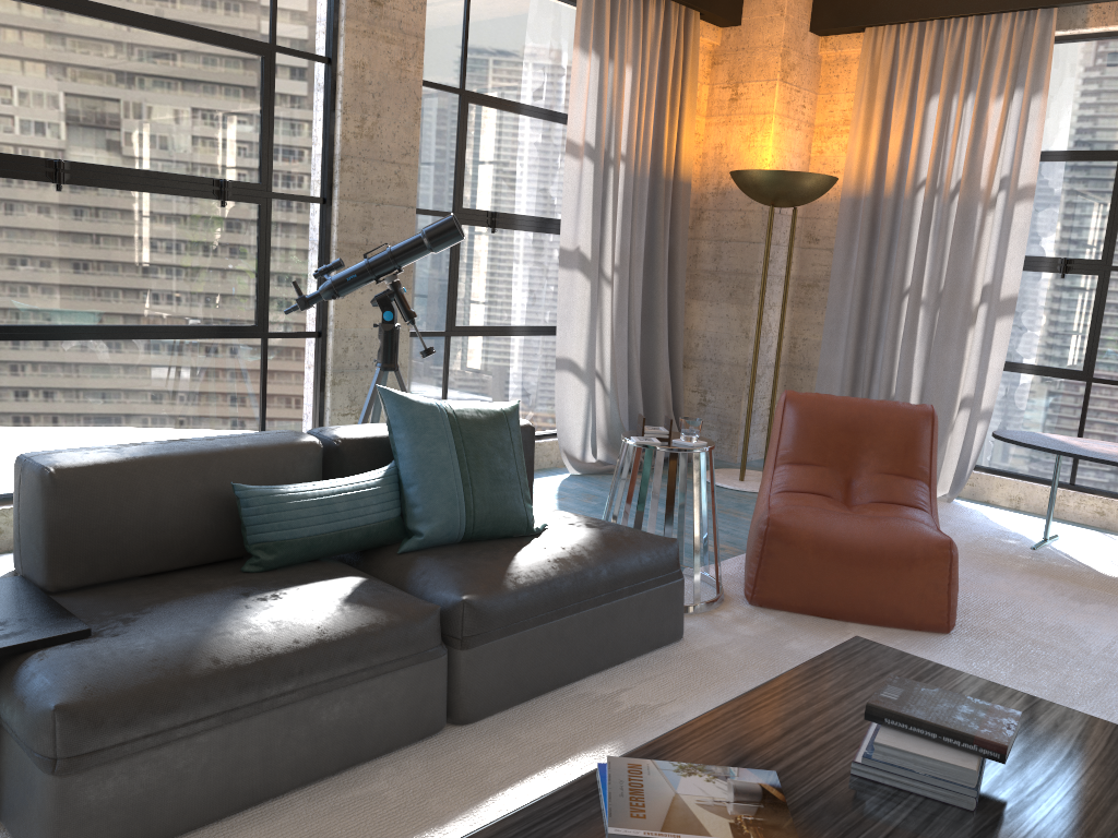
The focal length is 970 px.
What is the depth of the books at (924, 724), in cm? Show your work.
Opposite edges: (865, 715), (1007, 759)
Physical size ≈ 30.0 cm
Size in the image = √((1007 - 865)² + (759 - 715)²) = 149 px
Depth = focal length × physical size / size in the image = 970 × 30.0 / 149 = 195.3 cm
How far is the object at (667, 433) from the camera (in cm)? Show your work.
Opposite edges: (630, 437), (705, 440)
Physical size ≈ 28.3 cm
Size in the image = √((705 - 630)² + (440 - 437)²) = 75 px
Depth = focal length × physical size / size in the image = 970 × 28.3 / 75 = 366.0 cm
